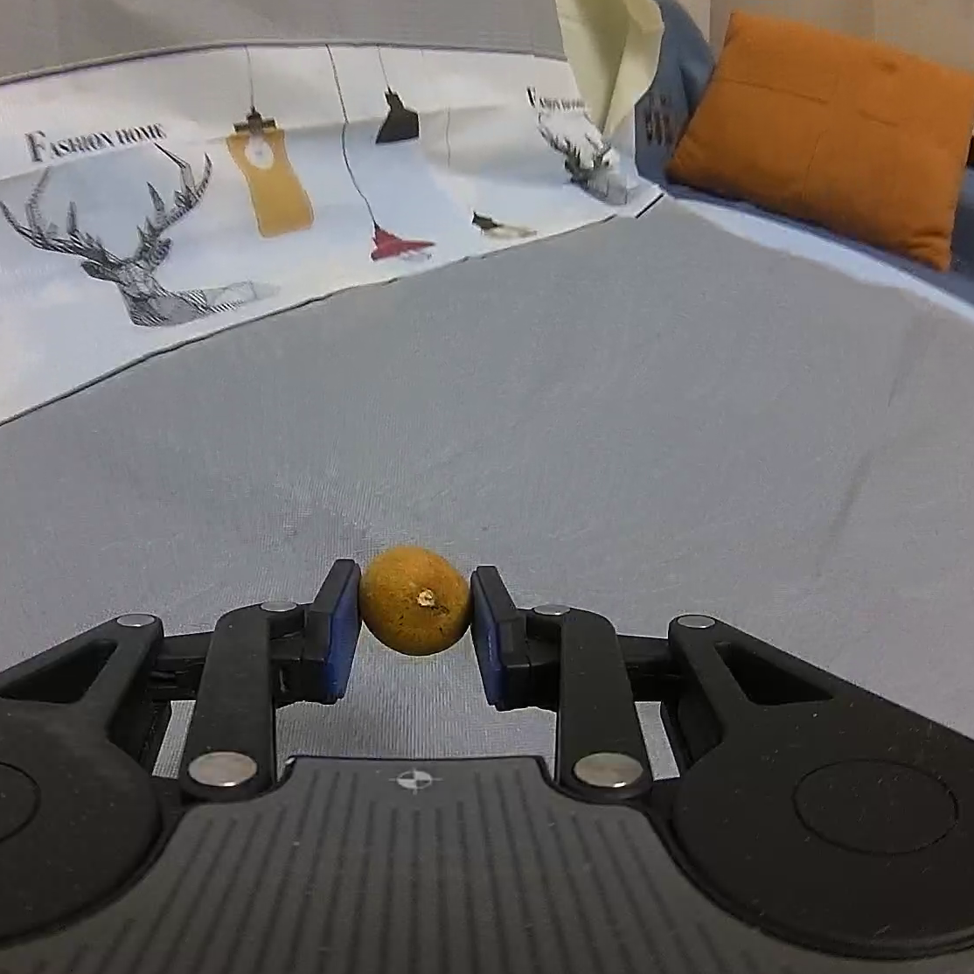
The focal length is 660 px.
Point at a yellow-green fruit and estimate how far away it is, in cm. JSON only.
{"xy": [415, 599], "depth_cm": 12.3}
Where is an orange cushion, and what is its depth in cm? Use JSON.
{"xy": [843, 134], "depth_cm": 79.8}
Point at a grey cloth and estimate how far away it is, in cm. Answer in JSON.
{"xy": [658, 413], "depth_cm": 36.2}
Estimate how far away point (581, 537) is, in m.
0.272
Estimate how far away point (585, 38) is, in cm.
82.8
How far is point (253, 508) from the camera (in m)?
0.289
